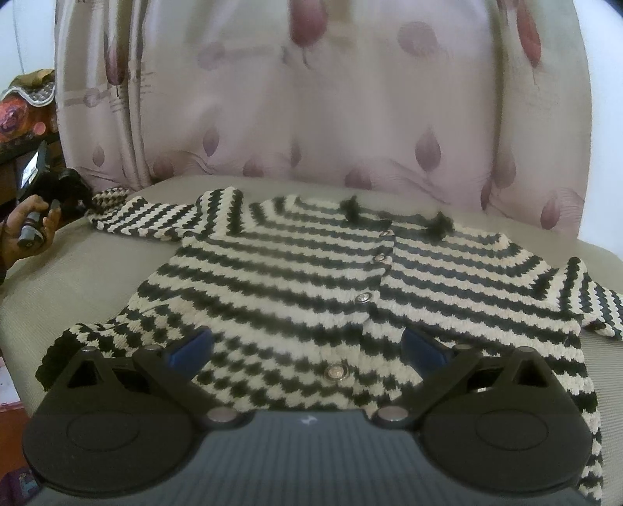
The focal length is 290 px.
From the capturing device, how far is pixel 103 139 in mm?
772

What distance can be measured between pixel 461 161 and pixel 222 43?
59.7 centimetres

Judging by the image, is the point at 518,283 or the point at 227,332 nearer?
the point at 227,332

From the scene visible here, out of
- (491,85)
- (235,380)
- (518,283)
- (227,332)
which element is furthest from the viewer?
(491,85)

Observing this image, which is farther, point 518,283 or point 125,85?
point 125,85

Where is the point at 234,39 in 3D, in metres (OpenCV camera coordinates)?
(-0.173, -0.511, 0.507)

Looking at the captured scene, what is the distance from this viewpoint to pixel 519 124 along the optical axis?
15.05 inches

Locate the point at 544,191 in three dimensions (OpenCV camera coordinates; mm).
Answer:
(478, -144, 435)

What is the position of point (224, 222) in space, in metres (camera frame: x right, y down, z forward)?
(-0.128, -0.059, 0.421)

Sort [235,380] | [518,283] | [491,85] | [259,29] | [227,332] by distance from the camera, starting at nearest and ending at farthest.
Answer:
1. [235,380]
2. [227,332]
3. [518,283]
4. [491,85]
5. [259,29]

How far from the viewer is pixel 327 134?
1.829 ft

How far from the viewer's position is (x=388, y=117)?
50.7 cm

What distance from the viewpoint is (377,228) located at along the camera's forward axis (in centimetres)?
42.1

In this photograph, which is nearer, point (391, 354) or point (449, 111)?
point (391, 354)

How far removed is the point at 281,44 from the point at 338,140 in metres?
0.248

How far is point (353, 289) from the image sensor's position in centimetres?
29.9

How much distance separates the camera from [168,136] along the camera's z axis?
67.7 centimetres

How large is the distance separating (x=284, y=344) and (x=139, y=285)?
0.211 metres

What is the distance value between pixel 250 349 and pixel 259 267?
125 millimetres

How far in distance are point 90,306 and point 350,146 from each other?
0.536 meters

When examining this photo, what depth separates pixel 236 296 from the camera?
0.290 metres

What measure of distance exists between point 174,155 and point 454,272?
75.4 cm

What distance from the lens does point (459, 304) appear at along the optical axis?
270 millimetres
